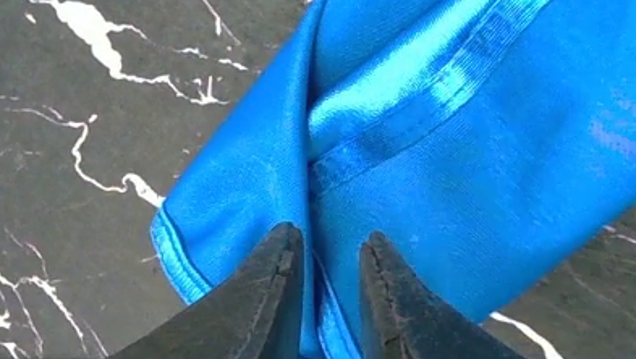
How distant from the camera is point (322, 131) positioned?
17.1 cm

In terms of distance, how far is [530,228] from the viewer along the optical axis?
16.4 cm

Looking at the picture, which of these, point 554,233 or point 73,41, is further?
point 73,41

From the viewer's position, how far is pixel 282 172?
17.4 centimetres

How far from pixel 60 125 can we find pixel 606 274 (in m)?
0.17

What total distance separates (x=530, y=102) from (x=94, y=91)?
5.27 inches

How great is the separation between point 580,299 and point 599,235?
0.02 meters

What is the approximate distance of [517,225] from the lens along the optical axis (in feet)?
0.54

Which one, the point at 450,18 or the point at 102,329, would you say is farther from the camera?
the point at 102,329

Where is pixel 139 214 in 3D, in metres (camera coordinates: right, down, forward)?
(-0.057, 0.011, 0.228)

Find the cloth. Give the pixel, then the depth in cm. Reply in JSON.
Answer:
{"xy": [572, 4], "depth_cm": 15.0}

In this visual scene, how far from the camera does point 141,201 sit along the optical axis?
22.6 cm

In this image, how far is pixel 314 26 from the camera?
0.17 meters

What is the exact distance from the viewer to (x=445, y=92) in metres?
0.16

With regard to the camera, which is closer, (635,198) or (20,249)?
(635,198)

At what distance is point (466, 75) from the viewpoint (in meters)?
0.16

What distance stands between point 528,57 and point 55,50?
0.477 ft

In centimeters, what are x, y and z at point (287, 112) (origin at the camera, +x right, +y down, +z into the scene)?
(-0.7, -1.7, 17.3)
